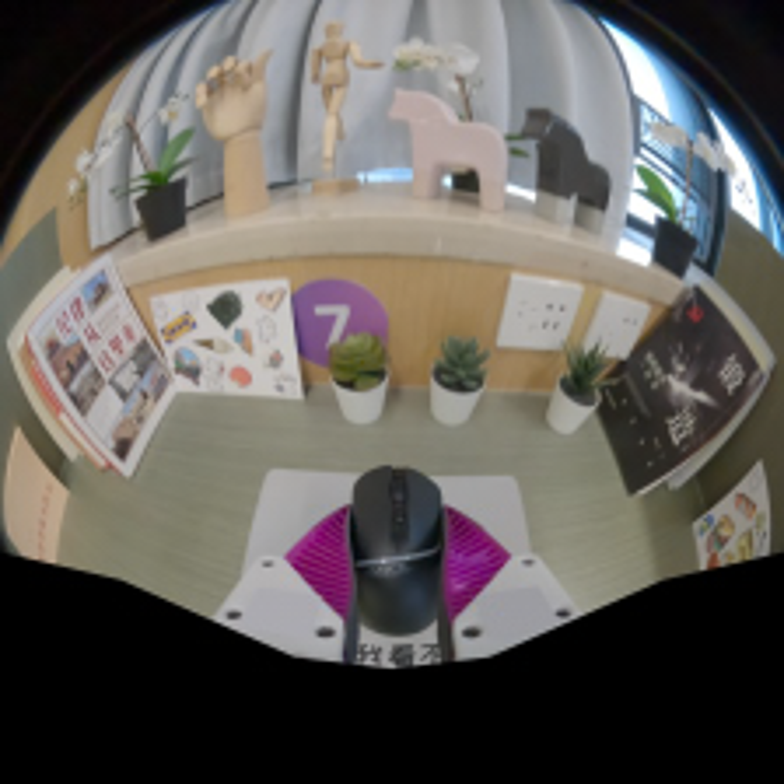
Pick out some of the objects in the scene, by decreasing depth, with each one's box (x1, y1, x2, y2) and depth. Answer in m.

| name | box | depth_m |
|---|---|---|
| sticker sheet | [150, 280, 304, 399] | 0.316 |
| potted succulent | [546, 343, 616, 434] | 0.312 |
| purple round sign | [290, 280, 388, 368] | 0.308 |
| potted succulent | [430, 336, 490, 427] | 0.303 |
| potted succulent | [329, 332, 388, 424] | 0.292 |
| pink horse figurine | [388, 91, 508, 210] | 0.240 |

